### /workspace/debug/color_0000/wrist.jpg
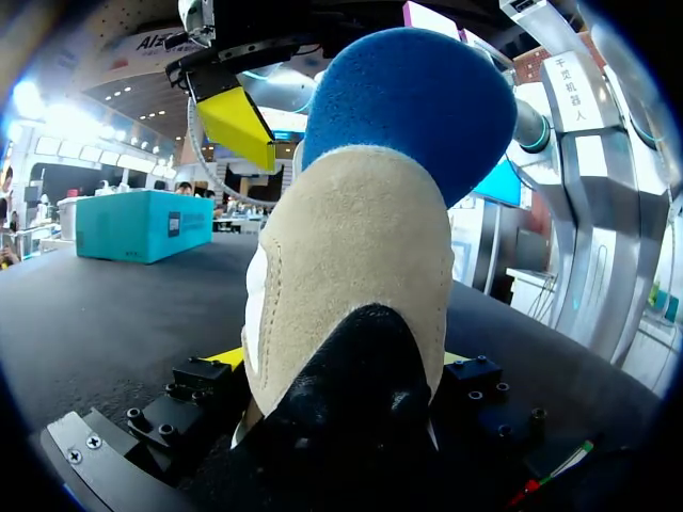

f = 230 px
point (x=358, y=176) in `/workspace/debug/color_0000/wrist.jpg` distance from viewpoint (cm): 6
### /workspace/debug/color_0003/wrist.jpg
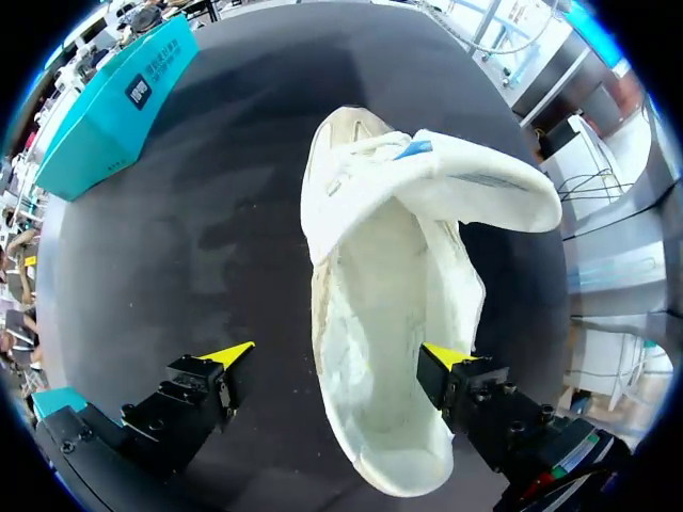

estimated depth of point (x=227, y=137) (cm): 22
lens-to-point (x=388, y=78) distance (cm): 25
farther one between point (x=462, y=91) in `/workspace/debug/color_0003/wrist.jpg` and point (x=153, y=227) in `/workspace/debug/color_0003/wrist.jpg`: point (x=462, y=91) in `/workspace/debug/color_0003/wrist.jpg`
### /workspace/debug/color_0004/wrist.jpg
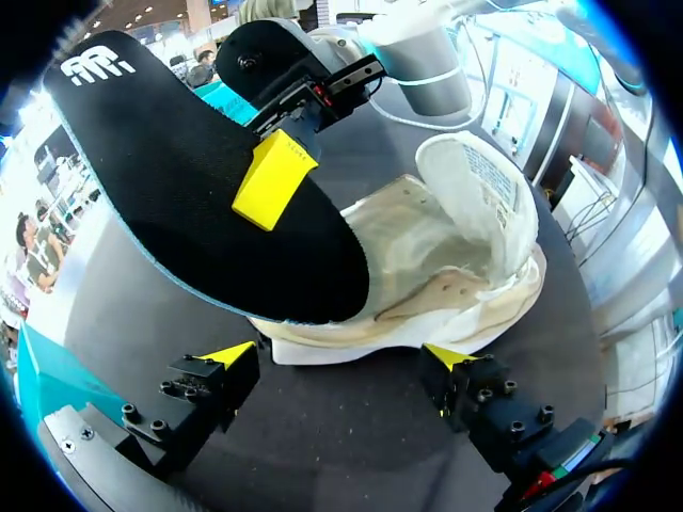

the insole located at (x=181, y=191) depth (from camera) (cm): 6
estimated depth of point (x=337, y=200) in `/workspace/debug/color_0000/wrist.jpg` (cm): 6
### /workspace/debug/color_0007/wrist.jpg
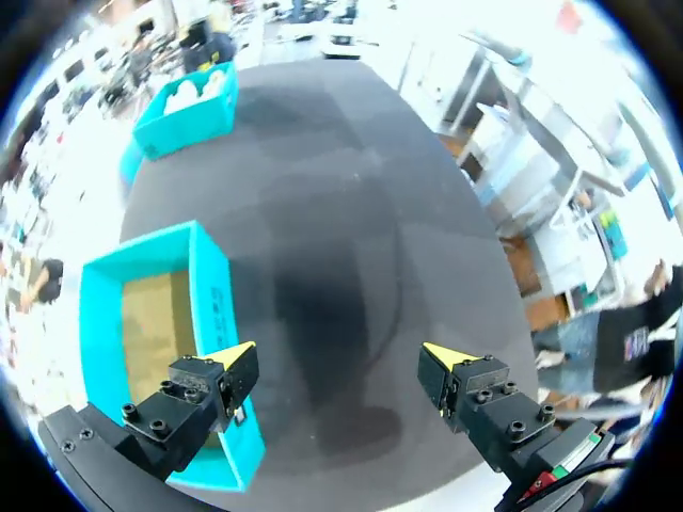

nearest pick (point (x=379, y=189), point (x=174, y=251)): point (x=174, y=251)
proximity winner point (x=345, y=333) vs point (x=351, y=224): point (x=345, y=333)
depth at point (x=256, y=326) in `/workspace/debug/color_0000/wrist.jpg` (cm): 6
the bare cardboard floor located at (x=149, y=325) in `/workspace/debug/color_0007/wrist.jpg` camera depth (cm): 32
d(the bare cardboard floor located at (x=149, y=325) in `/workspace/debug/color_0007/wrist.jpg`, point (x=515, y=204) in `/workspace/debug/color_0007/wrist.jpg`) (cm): 119
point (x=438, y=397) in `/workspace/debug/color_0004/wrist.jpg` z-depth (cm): 8
